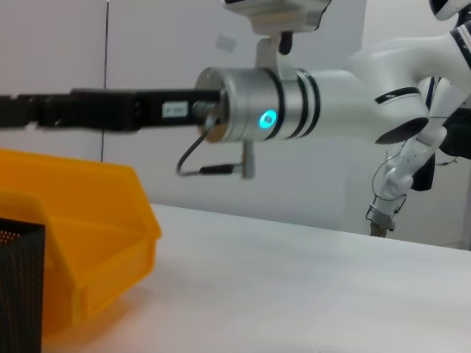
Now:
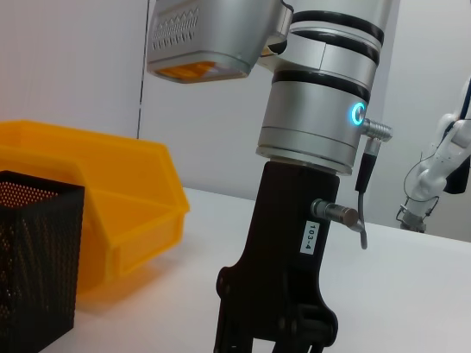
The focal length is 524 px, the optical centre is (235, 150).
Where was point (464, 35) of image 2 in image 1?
[423, 34]
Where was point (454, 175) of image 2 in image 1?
[420, 173]
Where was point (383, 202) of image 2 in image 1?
[352, 201]
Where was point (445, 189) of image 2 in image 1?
[412, 187]
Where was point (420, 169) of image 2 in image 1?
[387, 168]
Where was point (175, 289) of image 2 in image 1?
[150, 323]
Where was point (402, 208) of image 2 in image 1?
[371, 207]
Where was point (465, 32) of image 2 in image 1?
[424, 30]
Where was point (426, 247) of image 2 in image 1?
[404, 255]
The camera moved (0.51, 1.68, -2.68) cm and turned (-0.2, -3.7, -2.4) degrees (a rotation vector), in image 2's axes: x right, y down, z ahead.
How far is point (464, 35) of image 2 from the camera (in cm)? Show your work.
Match in image 1: (423, 34)
Lens distortion: small
Without the rotation = (423, 34) rotated by (0.2, 3.7, 2.4) degrees = (467, 38)
Disparity in x = 467 − 464 = 3 px, too small to triangulate
Depth by eye ≈ 229.6 cm
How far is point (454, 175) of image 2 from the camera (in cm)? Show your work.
Match in image 1: (420, 173)
Lens distortion: small
Without the rotation = (420, 173) rotated by (0.2, 3.7, 2.4) degrees = (458, 180)
Disparity in y = 180 − 175 = 5 px, too small to triangulate
Depth by eye ≈ 199.2 cm
